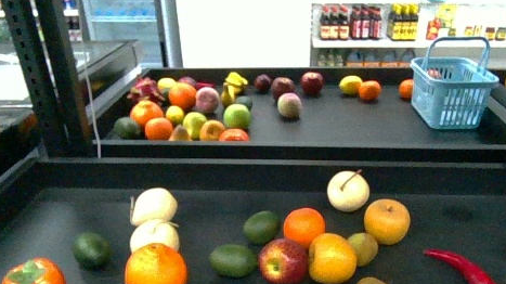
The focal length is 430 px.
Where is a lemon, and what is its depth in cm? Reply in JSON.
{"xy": [350, 85], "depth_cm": 184.0}
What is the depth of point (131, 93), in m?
1.559
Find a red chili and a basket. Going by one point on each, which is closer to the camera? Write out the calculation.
Red chili: at (477, 278), depth ≈ 73.6 cm
Basket: at (451, 101), depth ≈ 142.4 cm
Depths: 73.6 < 142.4
Closer to the camera: red chili
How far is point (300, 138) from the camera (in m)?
1.418
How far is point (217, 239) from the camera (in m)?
0.870
